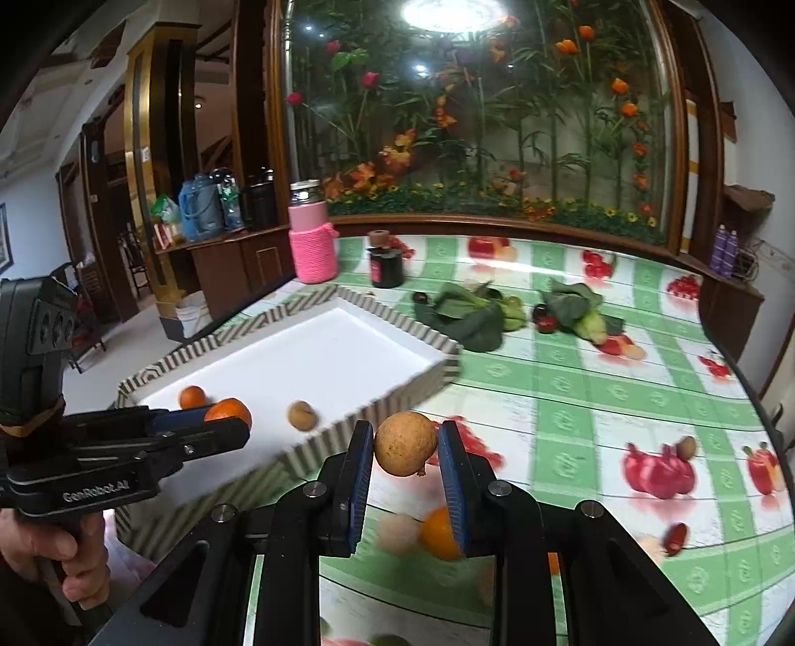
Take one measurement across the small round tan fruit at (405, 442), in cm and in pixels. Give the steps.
Physical size ~ 2.8 cm
Edge pixels: (405, 412), (405, 476)
Apparent size = 476 - 412 = 64 px
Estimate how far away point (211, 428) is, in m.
0.14
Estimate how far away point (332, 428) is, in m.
0.20
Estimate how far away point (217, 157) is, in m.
1.38
